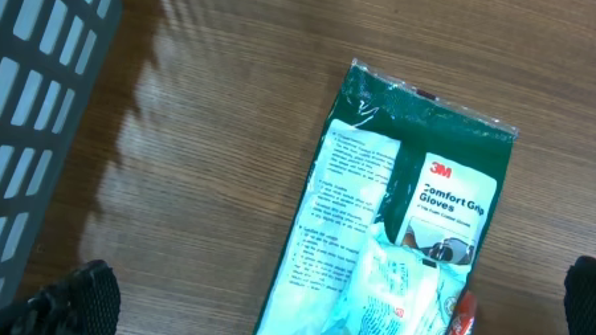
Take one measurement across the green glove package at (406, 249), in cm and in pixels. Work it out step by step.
True span ≈ 12.5 cm
Endpoints: (297, 213), (469, 271)
Span in the image = √((469 − 297)² + (271 − 213)²) = 182 px
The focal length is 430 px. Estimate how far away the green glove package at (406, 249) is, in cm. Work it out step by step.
Distance = focal length × true span / span in the image = 430 × 12.5 / 182 = 29.5 cm
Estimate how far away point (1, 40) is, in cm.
16.8
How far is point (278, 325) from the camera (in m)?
0.276
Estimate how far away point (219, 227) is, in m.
0.296
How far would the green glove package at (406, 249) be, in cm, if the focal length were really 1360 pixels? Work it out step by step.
Distance = focal length × true span / span in the image = 1360 × 12.5 / 182 = 93.4 cm
